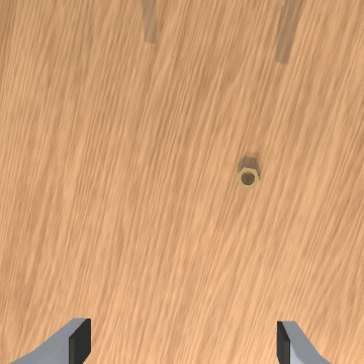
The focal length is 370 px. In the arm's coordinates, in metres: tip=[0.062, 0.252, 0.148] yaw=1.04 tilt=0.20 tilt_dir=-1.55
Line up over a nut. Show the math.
Nut: pixel (240, 178)
Going straight down, the gripper lands at: (231, 241)
Error right in the image ≈ 0.006 m
Error up in the image ≈ 0.043 m
Image right, in the arm's axes = (cos(yaw), sin(yaw)) = (cos(1.04), sin(1.04)) = (0.506, 0.862)
Image up, in the arm's axes = (-sin(yaw), cos(yaw)) = (-0.862, 0.506)
Move = error right * image right + error up * image up = 0.006 * (0.506, 0.862) + 0.043 * (-0.862, 0.506) = (-0.034, 0.027) m
Target = tip + move = (0.062, 0.252) + (-0.034, 0.027) = (0.028, 0.279) m
Length of the move = sqrt((-0.034)^2 + 0.027^2) = 0.043 m
Lined up before the move (within 0.02 m)? 0.043 >= 0.02, so no
